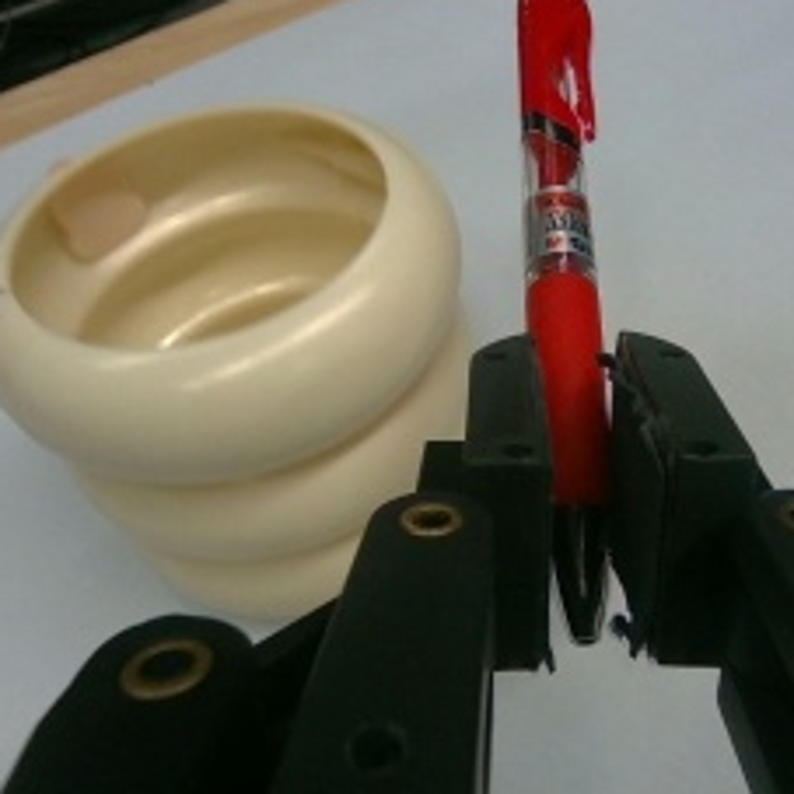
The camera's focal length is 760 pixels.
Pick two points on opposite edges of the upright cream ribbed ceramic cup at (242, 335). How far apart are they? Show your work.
Real span ~ 10.1 cm
Endpoints: (88, 490), (419, 159)
Span in the image = sqrt((419 - 88)**2 + (490 - 159)**2) = 468 px
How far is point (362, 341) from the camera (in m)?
0.143
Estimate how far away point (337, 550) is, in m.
0.181
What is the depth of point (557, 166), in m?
0.120
